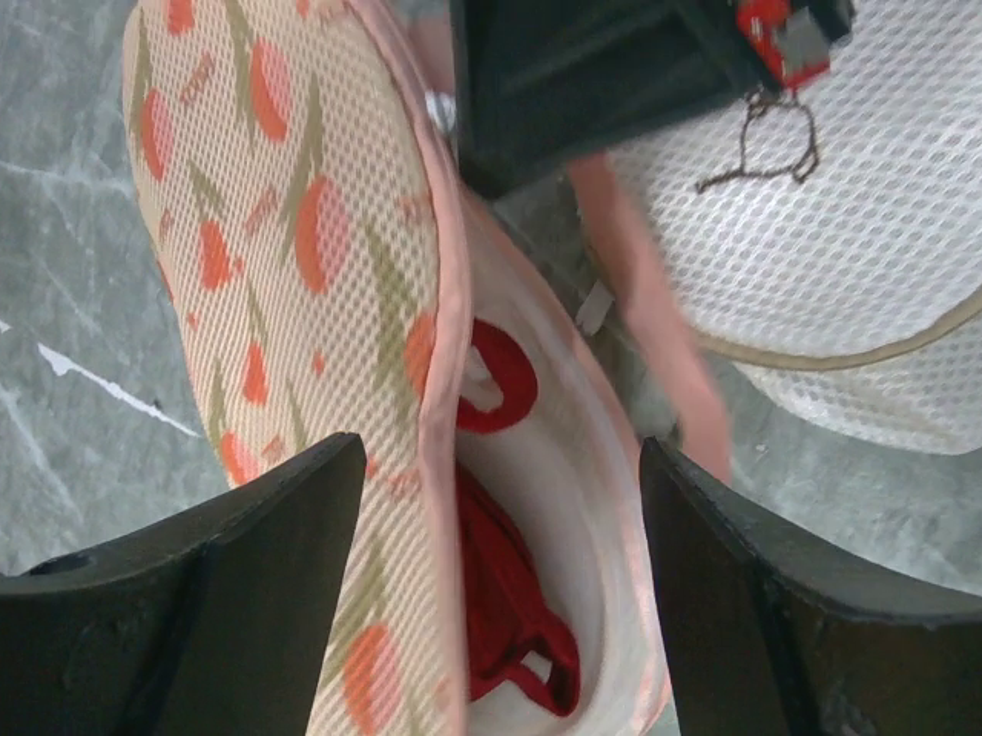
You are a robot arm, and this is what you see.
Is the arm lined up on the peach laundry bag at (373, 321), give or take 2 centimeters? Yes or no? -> No.
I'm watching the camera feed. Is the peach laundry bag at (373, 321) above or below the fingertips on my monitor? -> Above.
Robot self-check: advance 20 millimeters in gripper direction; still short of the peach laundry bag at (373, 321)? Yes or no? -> Yes.
